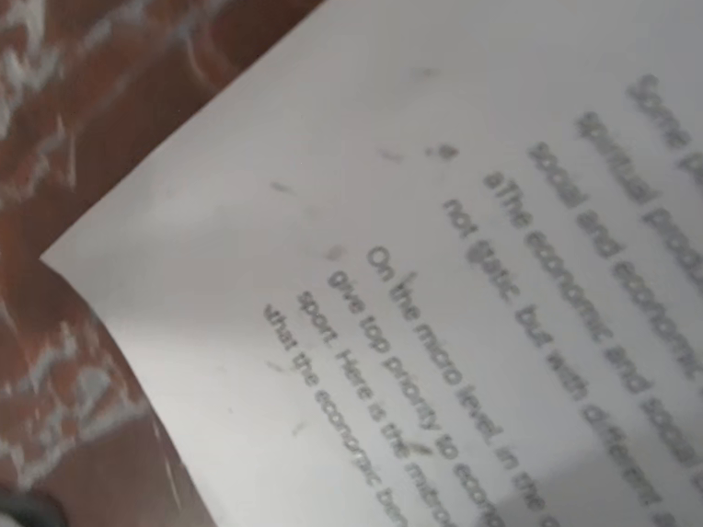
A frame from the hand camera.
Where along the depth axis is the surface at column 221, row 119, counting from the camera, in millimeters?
103
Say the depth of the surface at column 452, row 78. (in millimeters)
97
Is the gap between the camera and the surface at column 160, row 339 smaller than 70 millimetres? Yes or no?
No.
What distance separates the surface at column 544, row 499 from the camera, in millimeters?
106
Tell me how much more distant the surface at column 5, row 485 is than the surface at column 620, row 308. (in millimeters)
26
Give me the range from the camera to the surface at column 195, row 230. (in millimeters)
107
